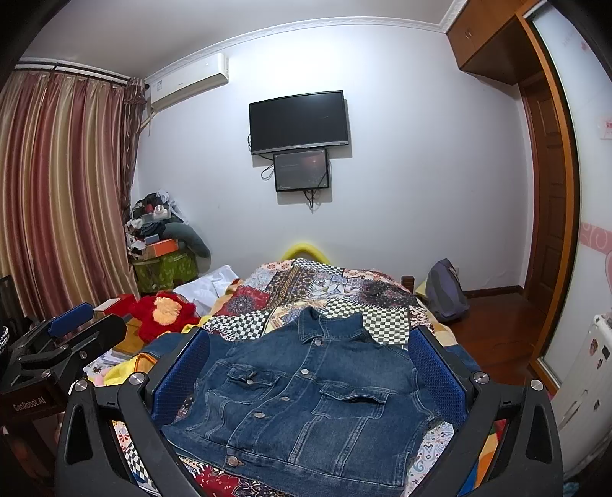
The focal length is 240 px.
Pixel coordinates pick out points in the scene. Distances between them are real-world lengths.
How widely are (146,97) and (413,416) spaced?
3.070m

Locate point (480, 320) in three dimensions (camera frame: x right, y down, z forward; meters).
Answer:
(1.318, 0.474, 1.407)

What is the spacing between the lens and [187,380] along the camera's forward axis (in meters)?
0.082

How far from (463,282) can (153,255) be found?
8.358 ft

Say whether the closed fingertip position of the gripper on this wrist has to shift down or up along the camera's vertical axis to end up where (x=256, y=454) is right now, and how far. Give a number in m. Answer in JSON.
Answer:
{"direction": "down", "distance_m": 0.222}

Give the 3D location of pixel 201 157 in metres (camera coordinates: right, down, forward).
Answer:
(-0.940, -0.889, 1.781)

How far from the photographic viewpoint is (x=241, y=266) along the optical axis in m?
2.014

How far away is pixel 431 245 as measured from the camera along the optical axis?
170.6 centimetres

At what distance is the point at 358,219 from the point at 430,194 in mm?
616

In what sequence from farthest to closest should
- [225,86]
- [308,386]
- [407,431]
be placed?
1. [225,86]
2. [308,386]
3. [407,431]

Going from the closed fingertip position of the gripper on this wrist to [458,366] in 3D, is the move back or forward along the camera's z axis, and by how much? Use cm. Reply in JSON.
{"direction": "back", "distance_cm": 5.6}

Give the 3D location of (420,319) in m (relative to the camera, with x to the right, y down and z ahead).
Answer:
(0.350, 0.193, 0.664)

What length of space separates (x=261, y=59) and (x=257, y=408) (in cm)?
228.6

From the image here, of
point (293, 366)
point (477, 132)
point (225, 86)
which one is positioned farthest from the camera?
point (225, 86)

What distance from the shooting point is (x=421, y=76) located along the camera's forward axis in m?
1.314

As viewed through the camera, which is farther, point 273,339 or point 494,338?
point 494,338

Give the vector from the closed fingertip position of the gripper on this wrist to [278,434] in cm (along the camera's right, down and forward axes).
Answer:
(-4.2, 20.3, 12.3)

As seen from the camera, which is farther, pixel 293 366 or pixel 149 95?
pixel 149 95

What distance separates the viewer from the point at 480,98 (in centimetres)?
125.6

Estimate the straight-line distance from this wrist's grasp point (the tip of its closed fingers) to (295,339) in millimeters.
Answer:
509

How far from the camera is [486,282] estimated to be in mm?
1702

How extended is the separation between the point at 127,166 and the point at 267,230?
162.3 cm

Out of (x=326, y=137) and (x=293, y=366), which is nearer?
(x=293, y=366)

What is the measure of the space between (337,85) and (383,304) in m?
1.648

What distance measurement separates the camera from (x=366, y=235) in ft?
5.819

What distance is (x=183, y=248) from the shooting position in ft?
5.958

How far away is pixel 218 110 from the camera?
1.642 meters
